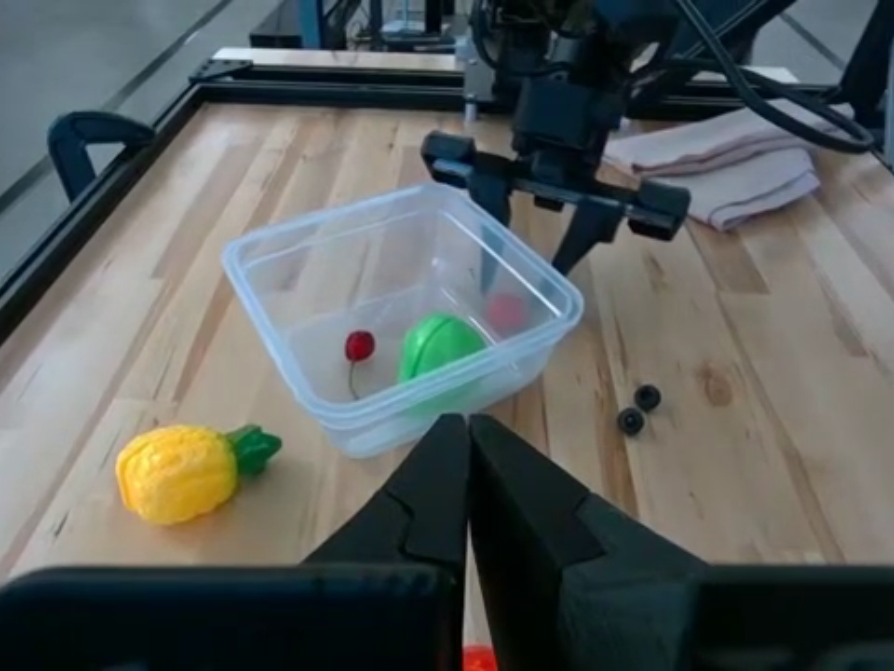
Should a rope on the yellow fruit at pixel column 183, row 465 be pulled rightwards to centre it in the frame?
yes
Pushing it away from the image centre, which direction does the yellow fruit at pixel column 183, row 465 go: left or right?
left
